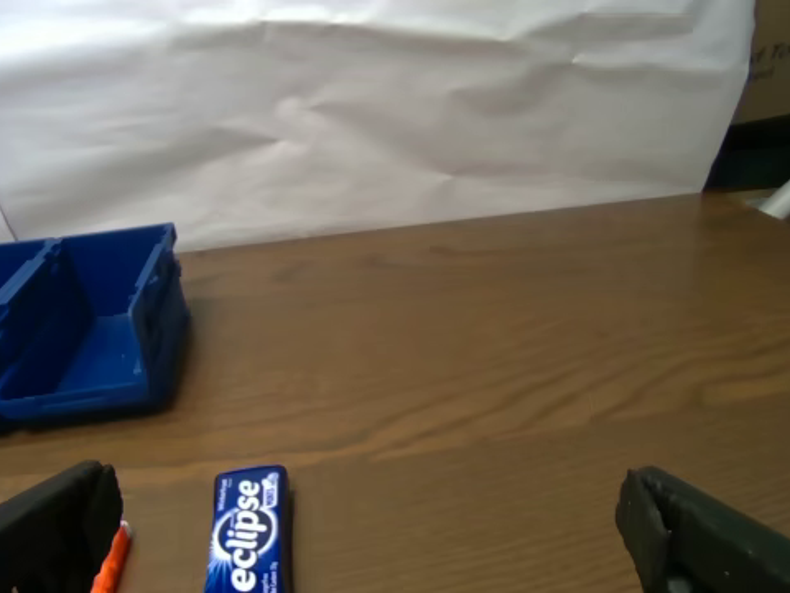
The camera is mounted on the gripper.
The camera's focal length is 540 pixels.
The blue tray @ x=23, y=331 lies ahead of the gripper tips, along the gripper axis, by 9 inches.
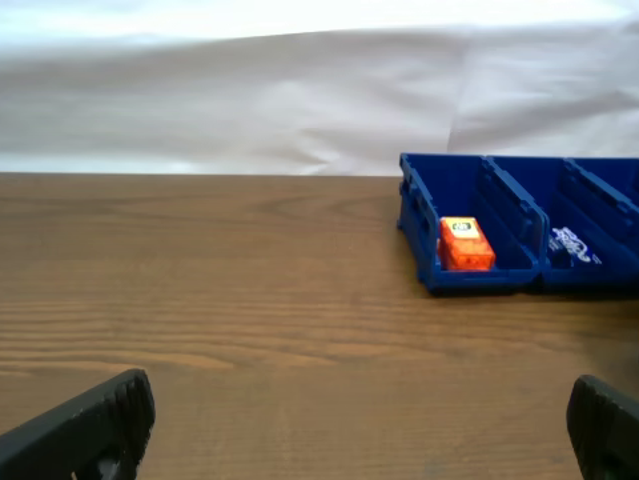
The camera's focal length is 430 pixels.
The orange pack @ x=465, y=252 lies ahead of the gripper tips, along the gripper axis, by 11 inches.
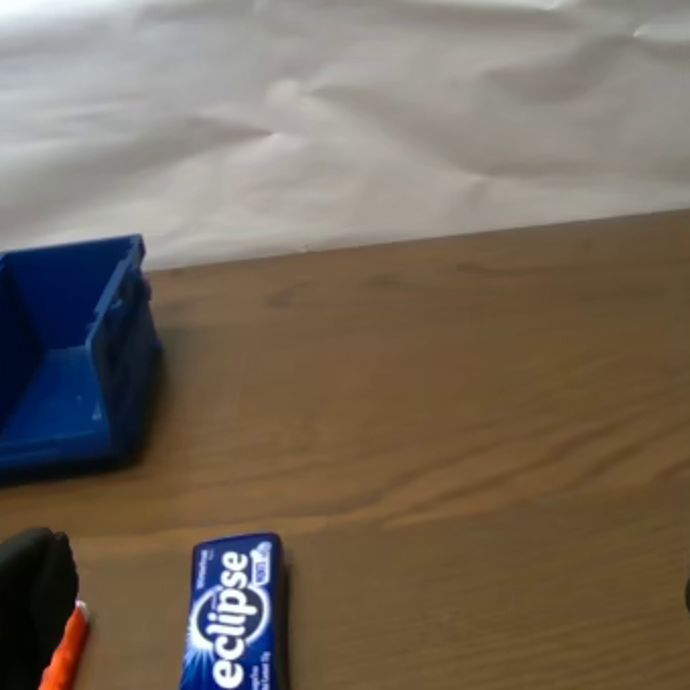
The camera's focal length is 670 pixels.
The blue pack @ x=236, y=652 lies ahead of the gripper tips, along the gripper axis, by 3 inches.
